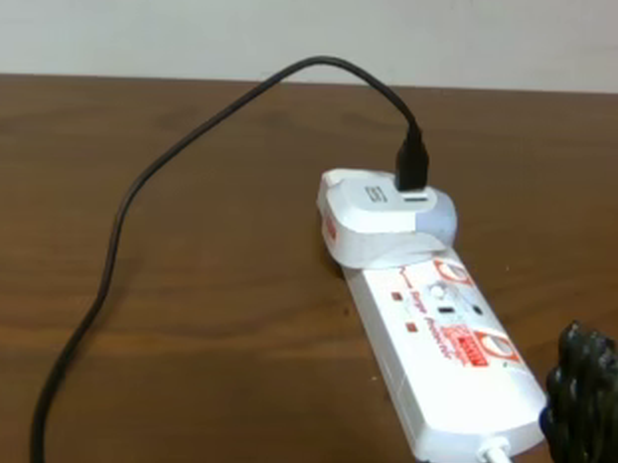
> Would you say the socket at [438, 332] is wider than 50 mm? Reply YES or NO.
YES
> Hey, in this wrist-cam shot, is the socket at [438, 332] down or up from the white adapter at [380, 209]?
Down
